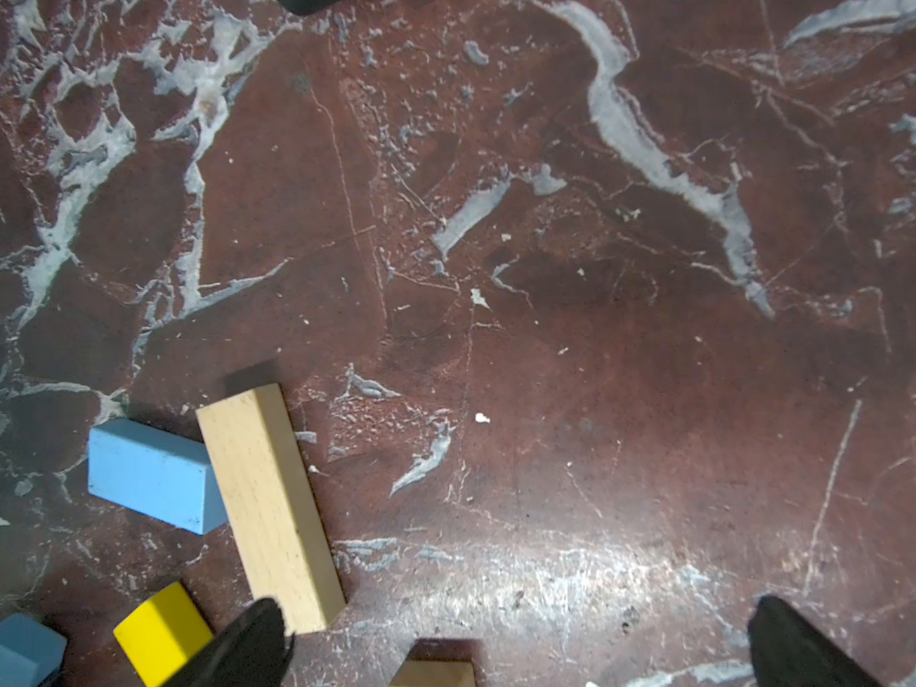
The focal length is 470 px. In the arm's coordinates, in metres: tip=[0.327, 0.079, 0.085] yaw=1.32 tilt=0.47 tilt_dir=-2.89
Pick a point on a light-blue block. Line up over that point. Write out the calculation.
Light-blue block: at (153, 473)
Where the gripper would land: (567, 493)
Gap right in the image ≈ -0.166 m
Gap up in the image ≈ -0.003 m
Image right, in the arm's axes = (cos(yaw), sin(yaw)) = (cos(1.32), sin(1.32)) = (0.248, 0.969)
Image up, in the arm's axes = (-sin(yaw), cos(yaw)) = (-0.969, 0.248)
Move = gap right * image right + gap up * image up = -0.166 * (0.248, 0.969) + (-0.003) * (-0.969, 0.248) = (-0.038, -0.162) m
Goal = tip + move = (0.327, 0.079) + (-0.038, -0.162) = (0.289, -0.083) m
Length of the move = sqrt((-0.038)^2 + (-0.162)^2) = 0.166 m
Lined up before the move (within 0.02 m)? 0.166 >= 0.02, so no
